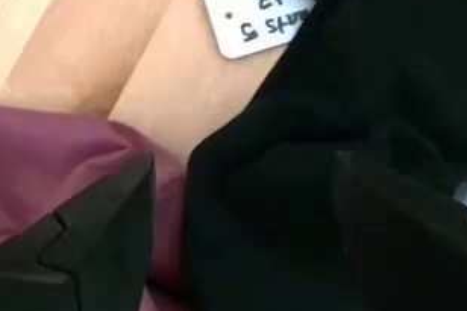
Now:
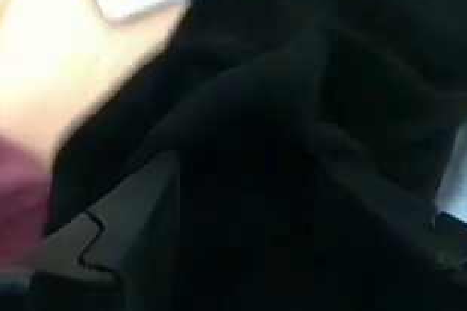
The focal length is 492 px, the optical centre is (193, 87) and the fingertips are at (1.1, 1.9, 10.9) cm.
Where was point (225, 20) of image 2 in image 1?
[301, 84]
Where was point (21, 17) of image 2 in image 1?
[160, 49]
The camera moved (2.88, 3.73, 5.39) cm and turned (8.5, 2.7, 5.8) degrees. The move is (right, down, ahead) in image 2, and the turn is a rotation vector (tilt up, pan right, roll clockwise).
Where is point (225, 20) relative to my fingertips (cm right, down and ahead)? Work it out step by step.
In image 1: (301, 84)
Lens distortion: small
Without the rotation = (301, 84) rotated by (-8.5, -2.7, -5.8) degrees = (281, 147)
Disparity in y = 147 - 20 = 127 px
Pixels from centre = 147 - 87 = 60 px
Depth = (focal length · move down - pixels from centre · move ahead) / disparity = (492 · 3.73 - 60 · 5.39) / 127 = (1835.16 - 323.4) / 127 = 1511.76 / 127 = 11.9 cm
Right of the camera = (x - centre x) · depth / focal length = (225 - 193) · 11.9 / 492 = 0.8 cm
Down from the camera = (y - centre y) · depth / focal length = (20 - 87) · 11.9 / 492 = -1.6 cm
Offset = (right, down, depth) - fingertips = (0.8, -1.6, 11.9) - (1.1, 1.9, 10.9) = (-0.3, -3.5, 1.0) cm
Would closing now pinch that exact spot? no
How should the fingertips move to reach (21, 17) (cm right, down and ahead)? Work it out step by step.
In image 1: (160, 49)
Lens distortion: small
Without the rotation = (160, 49) rotated by (-8.5, -2.7, -5.8) degrees = (137, 127)
Disparity in x = 137 - 21 = 116 px
Pixels from centre = 137 - 193 = -56 px
Depth = (focal length · move right - pixels from centre · move ahead) / disparity = (492 · 2.88 - (-56) · 5.39) / 116 = (1416.96 - (-301.84)) / 116 = 1718.8 / 116 = 14.8 cm
Right of the camera = (x - centre x) · depth / focal length = (21 - 193) · 14.8 / 492 = -5.2 cm
Down from the camera = (y - centre y) · depth / focal length = (17 - 87) · 14.8 / 492 = -2.1 cm
Offset = (right, down, depth) - fingertips = (-5.2, -2.1, 14.8) - (1.1, 1.9, 10.9) = (-6.3, -4.0, 3.9) cm
Would closing now pinch that exact spot? no
